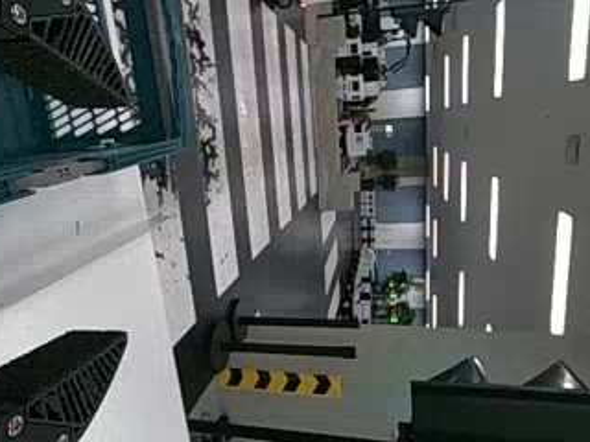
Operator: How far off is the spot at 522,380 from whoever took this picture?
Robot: roughly 2.37 m
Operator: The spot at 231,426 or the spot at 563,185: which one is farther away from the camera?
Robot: the spot at 563,185
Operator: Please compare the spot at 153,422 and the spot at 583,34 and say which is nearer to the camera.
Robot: the spot at 153,422
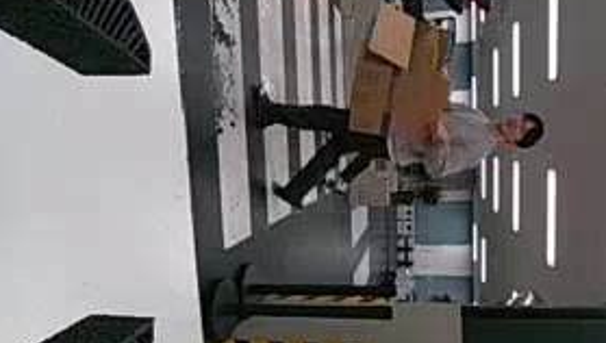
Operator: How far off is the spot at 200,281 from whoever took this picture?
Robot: roughly 2.26 m
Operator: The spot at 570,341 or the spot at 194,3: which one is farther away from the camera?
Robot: the spot at 194,3
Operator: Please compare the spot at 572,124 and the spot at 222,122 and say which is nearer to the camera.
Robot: the spot at 222,122
